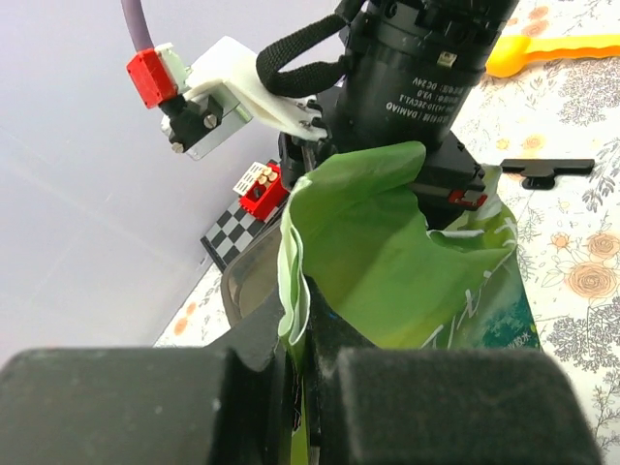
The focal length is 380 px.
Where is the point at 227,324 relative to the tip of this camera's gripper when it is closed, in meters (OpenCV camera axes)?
(-0.133, 0.139, 0.530)

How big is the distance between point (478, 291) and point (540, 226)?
331 mm

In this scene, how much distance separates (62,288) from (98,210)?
0.507ft

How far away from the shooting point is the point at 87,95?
2.031ft

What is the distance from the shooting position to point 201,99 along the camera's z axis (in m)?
0.159

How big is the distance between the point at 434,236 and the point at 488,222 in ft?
0.179

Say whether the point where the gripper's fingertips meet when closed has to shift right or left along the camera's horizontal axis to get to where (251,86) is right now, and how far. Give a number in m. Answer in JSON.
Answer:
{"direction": "left", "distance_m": 0.021}

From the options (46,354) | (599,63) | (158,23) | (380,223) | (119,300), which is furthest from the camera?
(119,300)

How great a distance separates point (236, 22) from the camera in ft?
2.376

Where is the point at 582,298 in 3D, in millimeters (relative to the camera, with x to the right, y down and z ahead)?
(284, 63, 380)

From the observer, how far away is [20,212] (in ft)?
2.005

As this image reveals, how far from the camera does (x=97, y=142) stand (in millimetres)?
647

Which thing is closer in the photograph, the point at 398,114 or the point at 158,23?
the point at 398,114

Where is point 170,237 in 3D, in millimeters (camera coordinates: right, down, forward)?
(-269, 4, 770)

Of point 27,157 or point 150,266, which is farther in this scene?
point 150,266

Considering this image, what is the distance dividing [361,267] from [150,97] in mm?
110

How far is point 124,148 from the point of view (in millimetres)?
674

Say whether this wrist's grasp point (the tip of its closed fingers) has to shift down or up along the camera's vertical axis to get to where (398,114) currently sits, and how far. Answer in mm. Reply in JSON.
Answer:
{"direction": "up", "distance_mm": 71}

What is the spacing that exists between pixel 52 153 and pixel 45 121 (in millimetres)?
50

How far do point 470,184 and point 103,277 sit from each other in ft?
2.335

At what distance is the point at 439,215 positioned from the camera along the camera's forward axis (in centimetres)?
19.8

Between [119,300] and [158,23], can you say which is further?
[119,300]

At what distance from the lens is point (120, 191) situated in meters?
0.691

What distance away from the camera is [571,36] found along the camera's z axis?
555 millimetres

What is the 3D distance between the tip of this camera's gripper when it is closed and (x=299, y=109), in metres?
0.082

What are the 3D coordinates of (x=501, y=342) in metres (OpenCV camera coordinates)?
(0.107, 0.057, 0.203)

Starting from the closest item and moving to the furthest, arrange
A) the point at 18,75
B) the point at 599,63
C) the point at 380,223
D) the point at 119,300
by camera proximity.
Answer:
the point at 380,223
the point at 599,63
the point at 18,75
the point at 119,300
